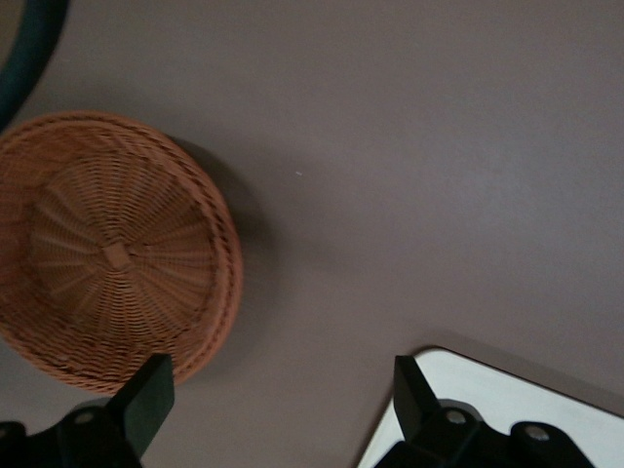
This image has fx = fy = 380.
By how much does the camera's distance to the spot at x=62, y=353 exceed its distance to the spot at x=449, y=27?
7 centimetres
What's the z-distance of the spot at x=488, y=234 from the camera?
39 centimetres
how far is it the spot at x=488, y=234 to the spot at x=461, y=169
7 centimetres
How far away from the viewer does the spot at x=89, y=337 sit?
43 centimetres
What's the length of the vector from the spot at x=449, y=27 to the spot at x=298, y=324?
34 centimetres
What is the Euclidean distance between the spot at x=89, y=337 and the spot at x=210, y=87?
31 centimetres
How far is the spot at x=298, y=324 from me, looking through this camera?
43 centimetres
